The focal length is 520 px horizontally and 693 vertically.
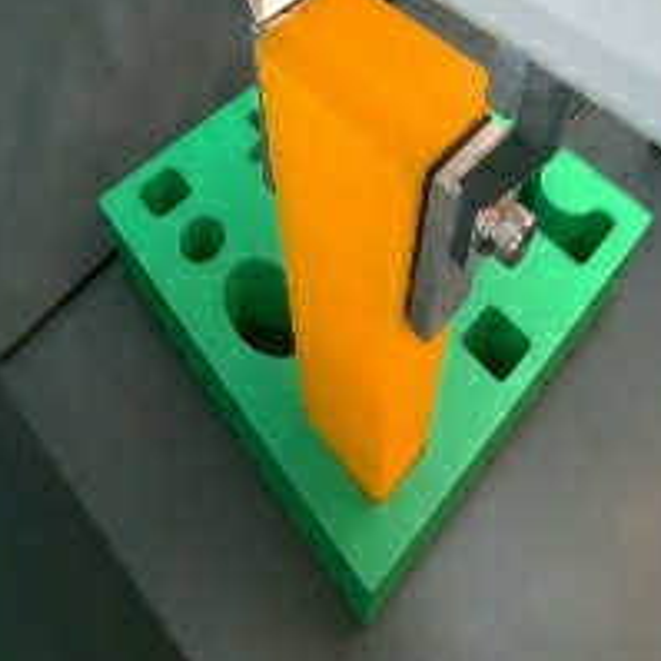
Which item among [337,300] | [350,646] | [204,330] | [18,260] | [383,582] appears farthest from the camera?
[18,260]

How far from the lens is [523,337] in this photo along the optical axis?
26.6 centimetres

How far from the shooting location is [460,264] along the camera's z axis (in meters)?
0.117

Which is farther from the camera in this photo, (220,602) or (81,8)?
(81,8)

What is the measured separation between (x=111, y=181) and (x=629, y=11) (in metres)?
0.350

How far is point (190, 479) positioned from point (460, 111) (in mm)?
221

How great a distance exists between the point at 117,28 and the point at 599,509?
14.61 inches

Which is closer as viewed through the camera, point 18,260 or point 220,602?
point 220,602

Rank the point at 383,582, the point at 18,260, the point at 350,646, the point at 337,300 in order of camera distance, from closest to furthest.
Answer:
the point at 337,300 → the point at 383,582 → the point at 350,646 → the point at 18,260

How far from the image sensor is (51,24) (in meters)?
0.325

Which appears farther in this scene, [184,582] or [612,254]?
[612,254]

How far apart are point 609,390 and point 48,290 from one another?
349 millimetres

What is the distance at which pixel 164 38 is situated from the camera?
369mm

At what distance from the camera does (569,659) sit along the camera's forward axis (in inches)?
9.51

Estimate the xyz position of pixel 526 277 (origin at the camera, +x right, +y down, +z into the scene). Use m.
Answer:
(0.105, -0.021, 0.279)

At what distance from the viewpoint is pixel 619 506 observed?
27.3cm

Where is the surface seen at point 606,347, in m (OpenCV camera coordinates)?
(0.168, 0.008, 0.316)

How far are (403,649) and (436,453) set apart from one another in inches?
2.88

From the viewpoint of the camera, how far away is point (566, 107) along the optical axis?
9.3 centimetres

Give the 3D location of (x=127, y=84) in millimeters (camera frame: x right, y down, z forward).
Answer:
(-140, -127, 356)

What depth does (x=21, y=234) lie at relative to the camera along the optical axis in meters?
0.321

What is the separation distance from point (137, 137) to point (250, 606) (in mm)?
250

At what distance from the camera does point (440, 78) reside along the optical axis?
0.120 m
